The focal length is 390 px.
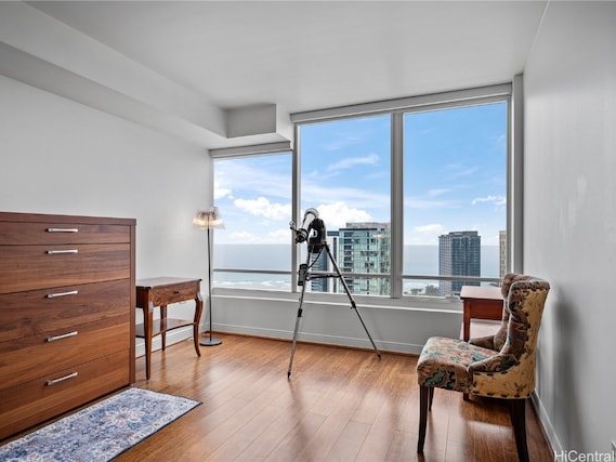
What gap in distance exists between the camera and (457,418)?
254 centimetres

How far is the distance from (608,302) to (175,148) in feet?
13.3

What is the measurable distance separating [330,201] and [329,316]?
1.26 m

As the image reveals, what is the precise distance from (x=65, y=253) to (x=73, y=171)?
3.13 feet

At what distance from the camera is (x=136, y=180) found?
3787mm

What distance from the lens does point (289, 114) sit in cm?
437

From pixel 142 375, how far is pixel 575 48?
142 inches

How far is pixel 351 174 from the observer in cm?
429

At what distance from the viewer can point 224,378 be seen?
10.5 ft

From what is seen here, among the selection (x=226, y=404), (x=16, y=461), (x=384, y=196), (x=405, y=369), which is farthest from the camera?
(x=384, y=196)

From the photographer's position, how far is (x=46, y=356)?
2368 mm

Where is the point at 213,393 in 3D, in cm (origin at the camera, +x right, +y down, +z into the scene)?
(-71, 122, 289)

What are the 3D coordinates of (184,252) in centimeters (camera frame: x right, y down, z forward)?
(-142, 25, 442)

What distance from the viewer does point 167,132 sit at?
4.12 metres

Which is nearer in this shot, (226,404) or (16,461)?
(16,461)

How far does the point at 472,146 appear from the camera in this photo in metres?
3.80

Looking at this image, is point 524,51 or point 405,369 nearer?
point 524,51

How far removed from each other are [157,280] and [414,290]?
2542 mm

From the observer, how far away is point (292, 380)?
318 centimetres

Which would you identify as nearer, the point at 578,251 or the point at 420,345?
the point at 578,251

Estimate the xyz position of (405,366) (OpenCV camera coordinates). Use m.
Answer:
(0.88, 1.23, 3.55)

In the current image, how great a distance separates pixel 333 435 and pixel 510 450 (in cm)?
96

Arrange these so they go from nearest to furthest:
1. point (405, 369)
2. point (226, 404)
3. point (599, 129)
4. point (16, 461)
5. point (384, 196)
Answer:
point (599, 129) < point (16, 461) < point (226, 404) < point (405, 369) < point (384, 196)
